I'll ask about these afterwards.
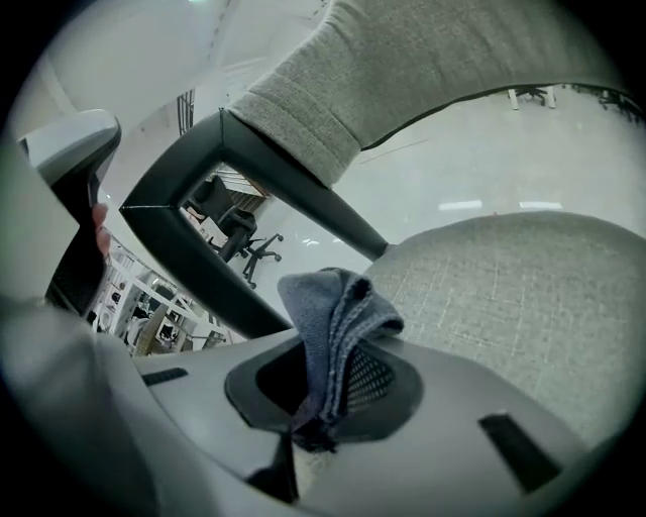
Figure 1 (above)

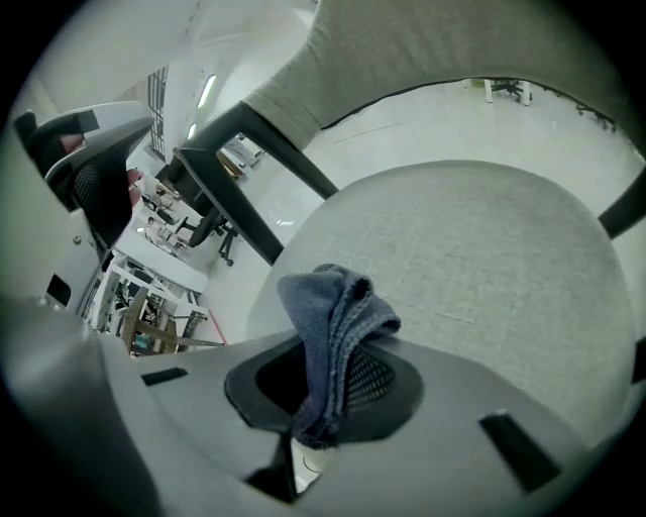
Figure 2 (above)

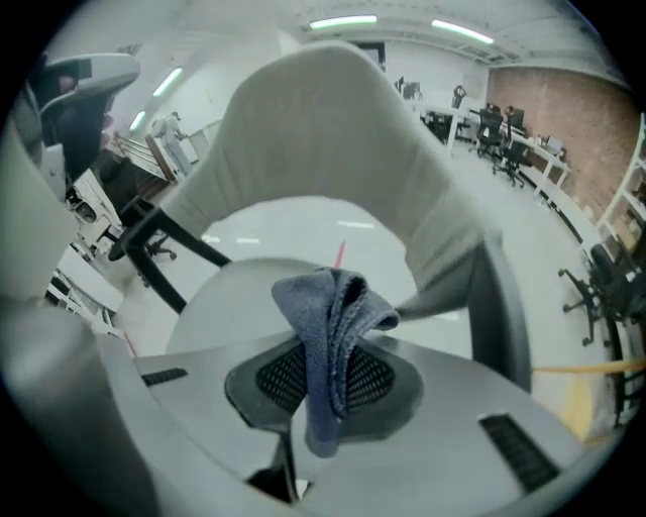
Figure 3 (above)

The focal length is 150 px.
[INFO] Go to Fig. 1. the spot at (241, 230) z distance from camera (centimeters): 126.0
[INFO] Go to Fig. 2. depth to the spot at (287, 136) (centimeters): 18.1
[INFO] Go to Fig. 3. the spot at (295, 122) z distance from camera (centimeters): 20.1
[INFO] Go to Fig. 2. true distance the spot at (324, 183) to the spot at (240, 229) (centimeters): 16.0
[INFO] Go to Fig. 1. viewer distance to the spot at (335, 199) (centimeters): 14.8
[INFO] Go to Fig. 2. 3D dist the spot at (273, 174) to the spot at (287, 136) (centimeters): 248.3
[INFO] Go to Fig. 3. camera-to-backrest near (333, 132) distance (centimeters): 19.5
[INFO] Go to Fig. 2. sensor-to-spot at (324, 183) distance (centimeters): 25.5
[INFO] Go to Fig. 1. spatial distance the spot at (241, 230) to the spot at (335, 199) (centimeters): 138.4
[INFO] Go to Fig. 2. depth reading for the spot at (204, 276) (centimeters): 154.4
